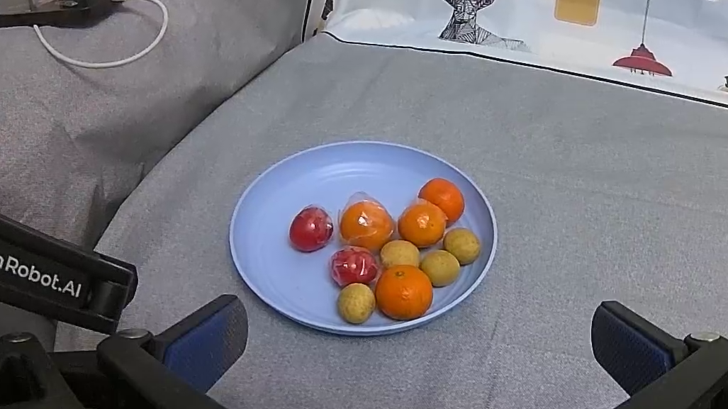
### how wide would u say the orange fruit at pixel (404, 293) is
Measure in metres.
0.038 m.

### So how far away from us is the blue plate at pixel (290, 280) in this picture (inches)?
14.4 in.

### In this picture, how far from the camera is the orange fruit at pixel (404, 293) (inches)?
13.2 in.

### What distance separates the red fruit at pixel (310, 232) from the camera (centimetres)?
37.9 cm.

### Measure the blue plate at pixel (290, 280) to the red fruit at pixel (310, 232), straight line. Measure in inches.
1.5 in.

